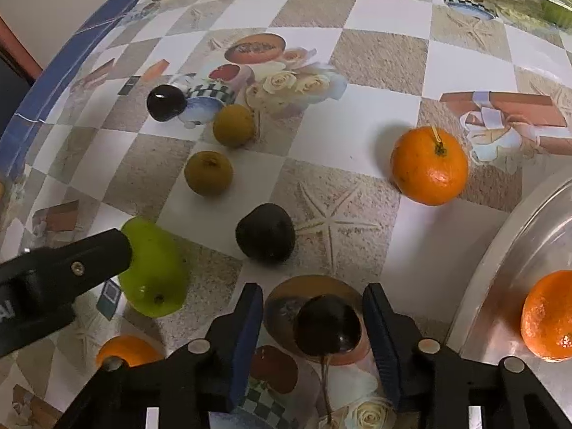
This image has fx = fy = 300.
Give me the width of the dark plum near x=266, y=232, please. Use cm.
Close to 2.7 centimetres.
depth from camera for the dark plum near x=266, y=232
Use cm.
Close to 12.7 centimetres.
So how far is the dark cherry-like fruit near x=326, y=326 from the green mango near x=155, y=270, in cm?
Close to 8.0 centimetres.
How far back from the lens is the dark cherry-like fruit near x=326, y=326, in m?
Roughly 0.108 metres.
